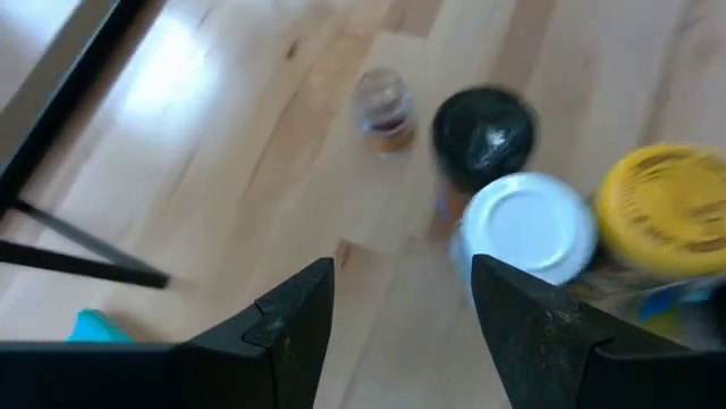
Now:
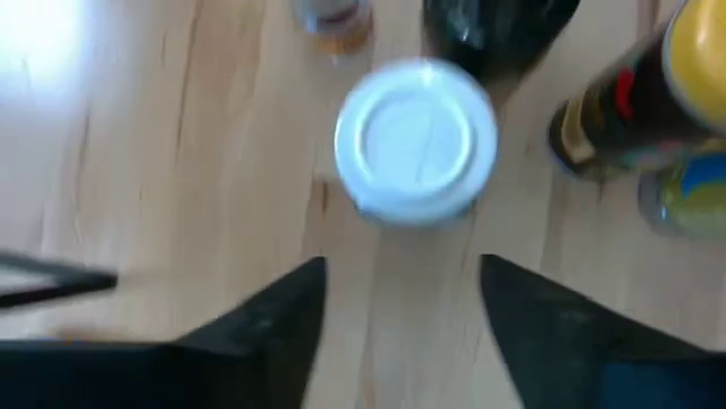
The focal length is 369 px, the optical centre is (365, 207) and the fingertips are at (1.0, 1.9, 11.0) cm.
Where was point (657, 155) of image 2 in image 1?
[604, 280]
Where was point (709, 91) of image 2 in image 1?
[617, 241]
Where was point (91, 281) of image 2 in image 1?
[146, 272]
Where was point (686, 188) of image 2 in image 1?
[643, 314]
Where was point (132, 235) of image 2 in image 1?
[190, 251]
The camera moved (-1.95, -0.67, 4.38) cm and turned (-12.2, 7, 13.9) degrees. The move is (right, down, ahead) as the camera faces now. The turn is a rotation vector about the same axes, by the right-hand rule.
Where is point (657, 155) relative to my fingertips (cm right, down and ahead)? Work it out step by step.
Match in image 1: (604, 280)
Lens distortion: small
Without the rotation = (604, 280) rotated by (12.2, -7, -13.9) degrees = (545, 149)
Shift in x = 545 - 657 = -112 px
Pixels from centre = 545 - 365 = 180 px
Depth = (focal length × move right - pixels from centre × move ahead) / shift = (369 × (-1.95) - 180 × 4.38) / (-112) = (-719.55 - 788.4) / (-112) = -1507.95 / (-112) = 13.5 cm
Right of the camera ≈ 10.9 cm
Down from the camera ≈ -1.9 cm
From the fingertips = (right, down, depth) - fingertips = (10.9, -1.9, 13.5) - (1.0, 1.9, 11.0) = (9.9, -3.8, 2.5) cm
Between the fingers? no
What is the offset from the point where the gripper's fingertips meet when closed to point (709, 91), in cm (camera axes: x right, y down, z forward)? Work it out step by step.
Match in image 1: (617, 241)
Lens distortion: small
Without the rotation = (617, 241) rotated by (12.2, -7, -13.9) degrees = (552, 110)
Shift in x = 552 - 709 = -157 px
Pixels from centre = 552 - 365 = 187 px
Depth = (focal length × move right - pixels from centre × move ahead) / shift = (369 × (-1.95) - 187 × 4.38) / (-157) = (-719.55 - 819.06) / (-157) = -1538.61 / (-157) = 9.8 cm
Right of the camera ≈ 9.3 cm
Down from the camera ≈ -3.1 cm
From the fingertips = (right, down, depth) - fingertips = (9.3, -3.1, 9.8) - (1.0, 1.9, 11.0) = (8.3, -5.0, -1.2) cm
Between the fingers? no
